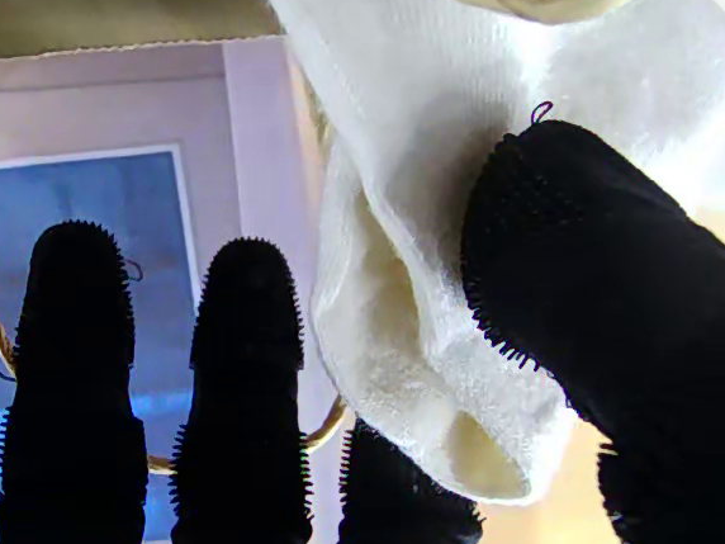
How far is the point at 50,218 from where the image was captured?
12.55 inches

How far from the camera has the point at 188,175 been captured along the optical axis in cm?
34.4

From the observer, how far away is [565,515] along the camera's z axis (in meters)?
0.434

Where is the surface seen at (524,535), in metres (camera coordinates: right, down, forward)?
(0.093, 0.157, 0.431)

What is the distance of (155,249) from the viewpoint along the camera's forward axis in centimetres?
33.7

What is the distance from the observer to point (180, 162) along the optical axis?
0.343 meters

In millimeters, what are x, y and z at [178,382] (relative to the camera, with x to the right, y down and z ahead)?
(-94, 56, 342)

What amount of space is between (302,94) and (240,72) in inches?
1.37

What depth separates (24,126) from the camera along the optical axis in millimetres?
314

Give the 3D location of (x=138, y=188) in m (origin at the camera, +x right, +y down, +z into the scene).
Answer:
(-0.112, -0.042, 0.334)

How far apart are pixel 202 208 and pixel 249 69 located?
78mm

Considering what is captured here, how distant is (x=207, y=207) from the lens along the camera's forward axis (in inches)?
13.65

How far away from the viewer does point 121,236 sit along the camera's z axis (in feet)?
1.084

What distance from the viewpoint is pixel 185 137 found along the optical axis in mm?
344

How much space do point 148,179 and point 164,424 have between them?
125 mm
